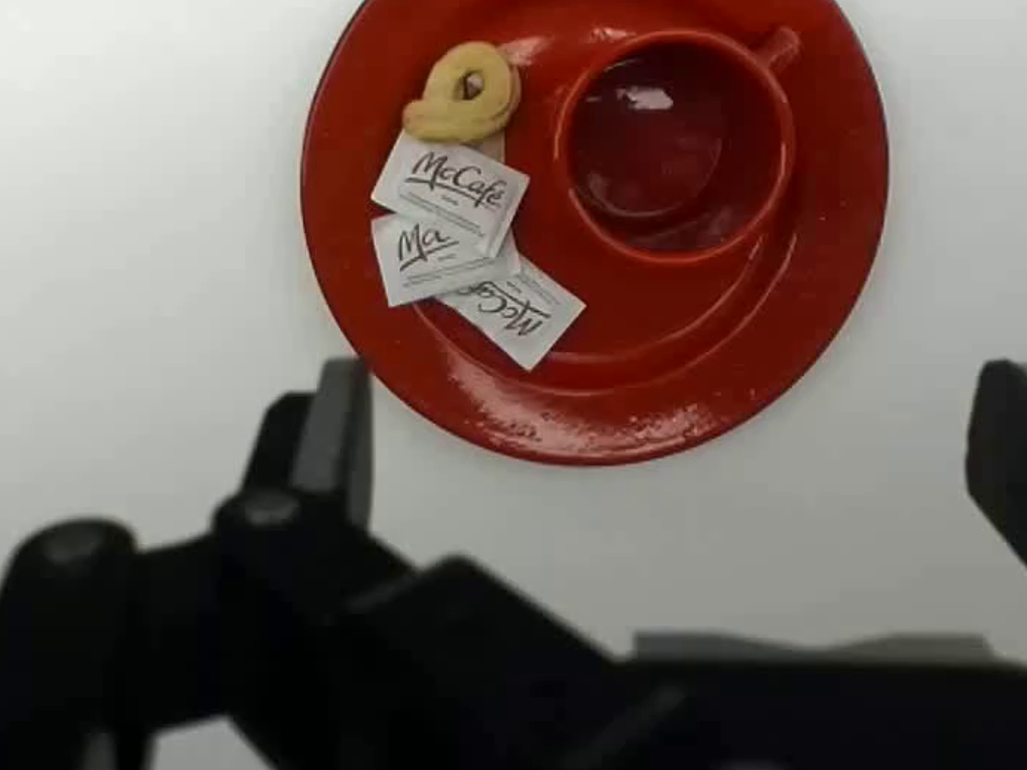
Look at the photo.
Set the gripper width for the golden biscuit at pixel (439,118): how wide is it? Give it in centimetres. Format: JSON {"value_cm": 4.2}
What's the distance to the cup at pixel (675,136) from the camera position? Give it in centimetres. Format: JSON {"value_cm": 49.6}
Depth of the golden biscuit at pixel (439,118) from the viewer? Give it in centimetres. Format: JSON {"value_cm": 48.7}
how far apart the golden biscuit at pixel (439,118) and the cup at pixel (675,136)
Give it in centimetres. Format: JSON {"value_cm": 10.8}
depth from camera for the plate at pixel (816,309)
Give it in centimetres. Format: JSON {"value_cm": 50.2}
